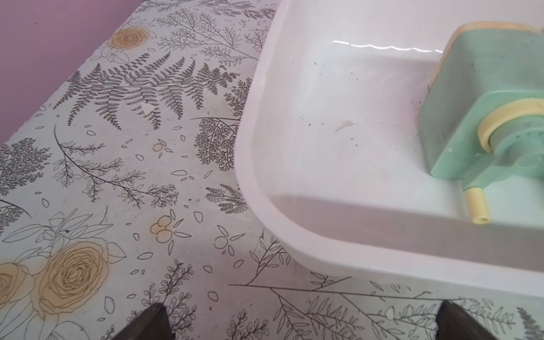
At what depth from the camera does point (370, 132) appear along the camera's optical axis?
21.1cm

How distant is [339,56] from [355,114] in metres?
0.08

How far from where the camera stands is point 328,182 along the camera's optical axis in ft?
0.63

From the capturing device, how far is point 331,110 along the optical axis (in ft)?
0.74

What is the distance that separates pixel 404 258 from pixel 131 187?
7.46 inches

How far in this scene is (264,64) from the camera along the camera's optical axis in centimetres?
16.0

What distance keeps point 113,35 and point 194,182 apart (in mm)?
233

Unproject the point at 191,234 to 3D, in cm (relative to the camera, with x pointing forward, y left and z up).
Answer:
(18.9, 5.0, -3.8)

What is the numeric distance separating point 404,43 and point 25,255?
0.34 metres

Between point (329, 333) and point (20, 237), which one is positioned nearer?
point (329, 333)

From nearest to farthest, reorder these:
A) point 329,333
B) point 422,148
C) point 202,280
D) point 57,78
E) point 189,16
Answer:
point 329,333 → point 202,280 → point 422,148 → point 57,78 → point 189,16

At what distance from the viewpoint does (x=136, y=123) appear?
251mm

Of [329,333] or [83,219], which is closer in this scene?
[329,333]

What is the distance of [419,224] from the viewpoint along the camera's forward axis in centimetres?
17.0

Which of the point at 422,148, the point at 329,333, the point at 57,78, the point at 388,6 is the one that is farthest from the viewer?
the point at 57,78

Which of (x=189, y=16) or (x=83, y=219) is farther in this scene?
(x=189, y=16)

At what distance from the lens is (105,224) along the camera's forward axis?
0.20 meters

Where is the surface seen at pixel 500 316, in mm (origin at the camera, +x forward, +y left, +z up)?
(139, -124, -74)

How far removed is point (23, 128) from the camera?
0.26 m

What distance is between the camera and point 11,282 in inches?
7.43

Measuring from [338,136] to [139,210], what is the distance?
149 millimetres

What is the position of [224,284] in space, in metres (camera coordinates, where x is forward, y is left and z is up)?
(0.170, 0.026, -0.061)

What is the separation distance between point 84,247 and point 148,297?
5.7 cm
